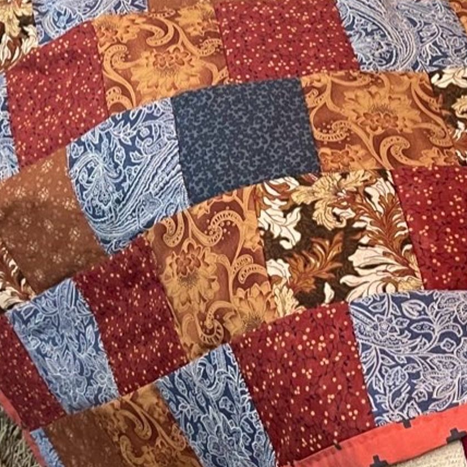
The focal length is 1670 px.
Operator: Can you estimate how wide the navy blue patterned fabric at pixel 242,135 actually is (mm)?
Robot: 108 mm.
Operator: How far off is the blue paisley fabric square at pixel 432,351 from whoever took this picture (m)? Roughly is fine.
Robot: 1.28 m.
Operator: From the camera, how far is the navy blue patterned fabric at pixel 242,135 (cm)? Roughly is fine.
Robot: 138 cm.
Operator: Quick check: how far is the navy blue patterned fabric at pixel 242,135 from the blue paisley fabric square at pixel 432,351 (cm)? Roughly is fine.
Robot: 24 cm.
